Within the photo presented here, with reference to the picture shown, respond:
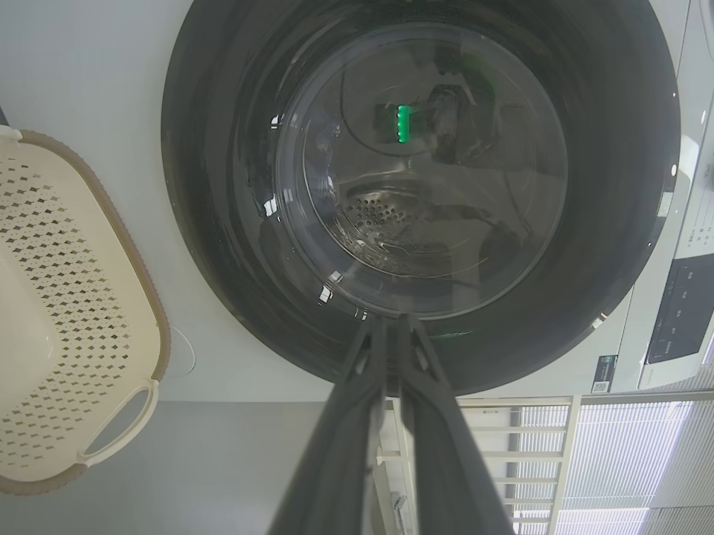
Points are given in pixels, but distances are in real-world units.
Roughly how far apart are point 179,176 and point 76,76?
168 mm

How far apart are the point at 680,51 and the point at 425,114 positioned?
26.5 centimetres

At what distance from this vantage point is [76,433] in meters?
0.381

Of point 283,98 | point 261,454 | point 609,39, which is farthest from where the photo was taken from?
point 261,454

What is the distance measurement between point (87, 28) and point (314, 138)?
0.863 ft

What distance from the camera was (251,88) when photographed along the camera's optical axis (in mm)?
375

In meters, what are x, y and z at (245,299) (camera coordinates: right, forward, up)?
(-0.127, 0.433, -0.037)

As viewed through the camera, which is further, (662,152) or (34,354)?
(34,354)

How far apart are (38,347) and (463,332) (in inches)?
20.51

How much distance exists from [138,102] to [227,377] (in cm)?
37.1

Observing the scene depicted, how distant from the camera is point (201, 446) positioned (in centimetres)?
79.6

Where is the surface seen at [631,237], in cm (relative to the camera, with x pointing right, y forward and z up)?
(27.4, 32.8, 3.1)

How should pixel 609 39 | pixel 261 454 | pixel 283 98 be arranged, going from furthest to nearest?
pixel 261 454
pixel 283 98
pixel 609 39

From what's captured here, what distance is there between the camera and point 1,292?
0.440m

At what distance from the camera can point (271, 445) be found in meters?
1.100

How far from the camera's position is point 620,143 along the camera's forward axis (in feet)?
1.015

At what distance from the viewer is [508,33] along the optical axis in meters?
0.329

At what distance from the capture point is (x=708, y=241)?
0.387 meters

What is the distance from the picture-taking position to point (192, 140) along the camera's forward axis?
1.311 feet

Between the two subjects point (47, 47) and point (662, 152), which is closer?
point (662, 152)

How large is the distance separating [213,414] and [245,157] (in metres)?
0.655

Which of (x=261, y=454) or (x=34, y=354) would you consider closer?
(x=34, y=354)

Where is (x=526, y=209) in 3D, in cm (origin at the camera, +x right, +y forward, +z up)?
(19.2, 39.2, 6.6)
